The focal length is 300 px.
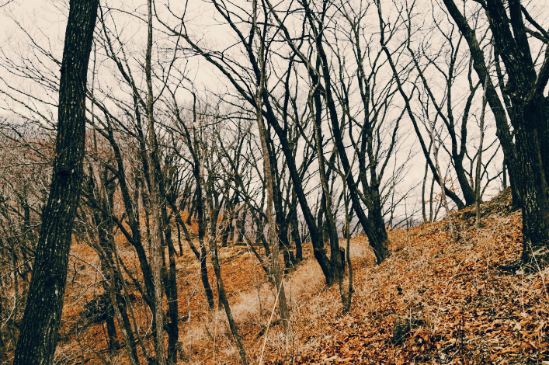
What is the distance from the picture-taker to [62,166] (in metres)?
3.71

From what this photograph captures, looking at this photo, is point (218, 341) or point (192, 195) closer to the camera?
point (218, 341)

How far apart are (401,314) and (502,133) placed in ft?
16.5

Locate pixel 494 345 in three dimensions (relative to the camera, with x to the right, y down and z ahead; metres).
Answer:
(2.21, 1.63, 3.01)

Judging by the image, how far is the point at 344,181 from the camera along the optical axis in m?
6.81

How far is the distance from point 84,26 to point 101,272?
4.99m

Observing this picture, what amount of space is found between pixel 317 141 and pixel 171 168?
7156 millimetres

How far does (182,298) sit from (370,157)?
37.0 feet

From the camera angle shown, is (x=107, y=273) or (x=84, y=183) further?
(x=107, y=273)

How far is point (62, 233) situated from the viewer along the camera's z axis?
366 centimetres

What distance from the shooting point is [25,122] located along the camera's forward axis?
23.6 feet

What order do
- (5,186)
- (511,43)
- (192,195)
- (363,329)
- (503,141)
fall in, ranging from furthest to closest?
(192,195) > (5,186) > (503,141) > (363,329) > (511,43)

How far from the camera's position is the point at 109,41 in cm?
773

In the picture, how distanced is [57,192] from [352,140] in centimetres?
1020

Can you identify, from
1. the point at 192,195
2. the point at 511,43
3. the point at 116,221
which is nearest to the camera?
the point at 511,43

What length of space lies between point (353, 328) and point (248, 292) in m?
9.29

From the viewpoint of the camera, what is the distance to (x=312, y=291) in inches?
414

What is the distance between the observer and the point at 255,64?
27.3 feet

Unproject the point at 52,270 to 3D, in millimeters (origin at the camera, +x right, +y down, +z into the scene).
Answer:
(-2566, 1018, 3519)

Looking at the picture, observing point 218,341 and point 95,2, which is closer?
point 95,2

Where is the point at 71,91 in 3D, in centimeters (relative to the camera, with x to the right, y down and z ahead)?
(-260, -117, 388)

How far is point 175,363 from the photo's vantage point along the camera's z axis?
8.66 meters

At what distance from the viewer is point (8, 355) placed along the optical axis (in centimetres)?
1273
